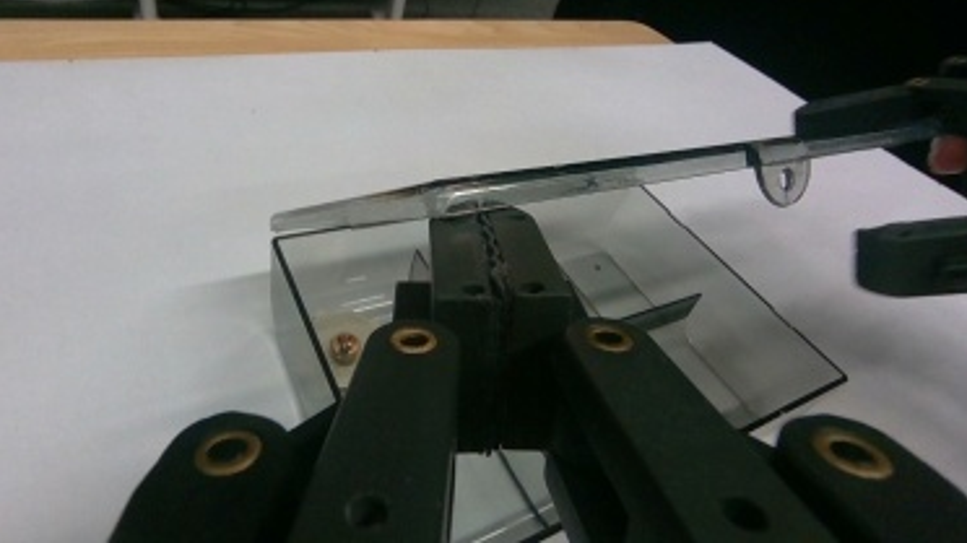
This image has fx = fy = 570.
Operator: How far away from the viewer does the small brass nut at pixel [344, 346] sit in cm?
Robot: 21.0
